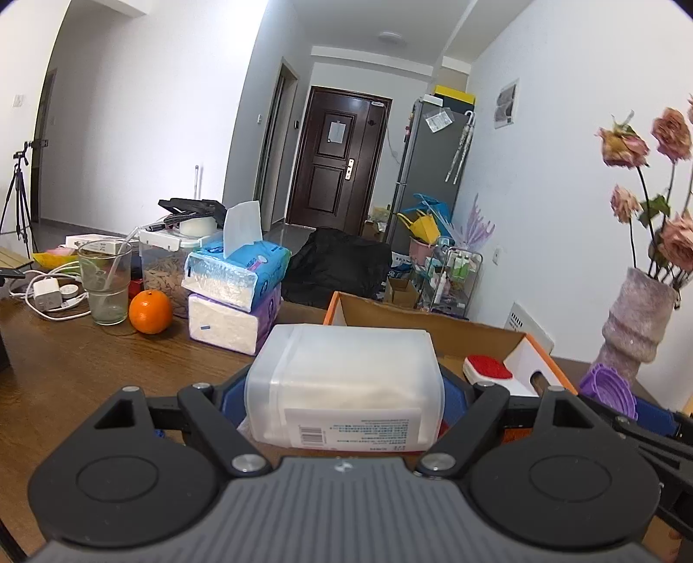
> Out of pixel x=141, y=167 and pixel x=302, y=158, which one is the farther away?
pixel x=302, y=158
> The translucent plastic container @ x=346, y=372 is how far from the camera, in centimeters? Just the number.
11
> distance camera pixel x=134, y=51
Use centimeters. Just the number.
197
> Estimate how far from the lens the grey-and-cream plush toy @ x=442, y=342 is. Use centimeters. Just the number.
not in frame
